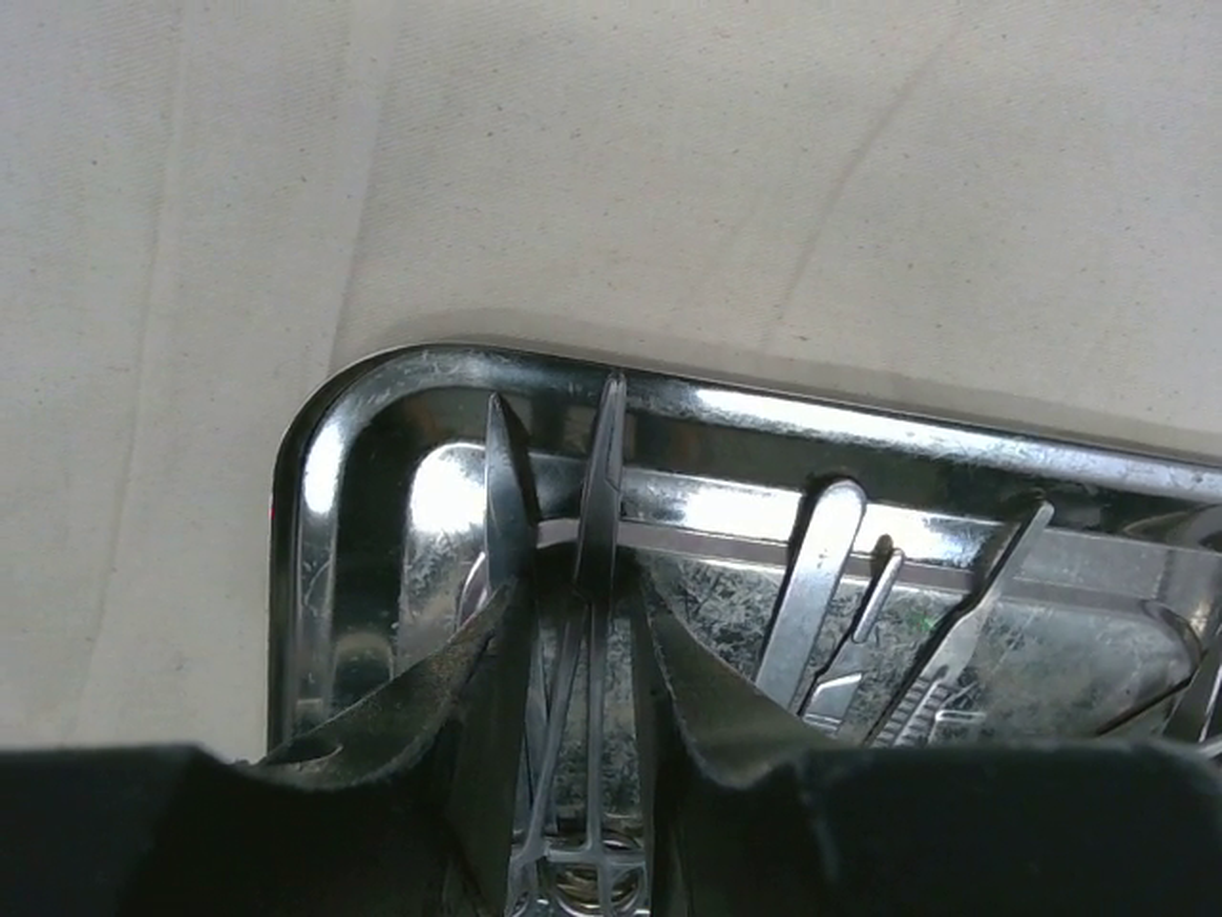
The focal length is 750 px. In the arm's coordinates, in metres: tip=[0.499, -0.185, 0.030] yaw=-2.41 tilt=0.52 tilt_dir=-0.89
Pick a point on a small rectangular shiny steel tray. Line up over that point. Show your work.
Small rectangular shiny steel tray: at (1104, 616)
Going straight down, the gripper lands at: (582, 574)
Offset right in the image ≈ 0.117 m
Offset up in the image ≈ -0.014 m
Image right, in the arm's axes = (cos(yaw), sin(yaw)) = (cos(-2.41), sin(-2.41)) = (-0.744, -0.668)
Image up, in the arm's axes = (-sin(yaw), cos(yaw)) = (0.668, -0.744)
Move = offset right × image right + offset up × image up = 0.117 × (-0.744, -0.668) + (-0.014) × (0.668, -0.744) = (-0.096, -0.068) m
Target = tip + move = (0.499, -0.185) + (-0.096, -0.068) = (0.403, -0.253) m
Distance to move = √((-0.096)² + (-0.068)²) = 0.118 m
Lined up to begin with (within 0.02 m)? 0.118 ≥ 0.02, so no
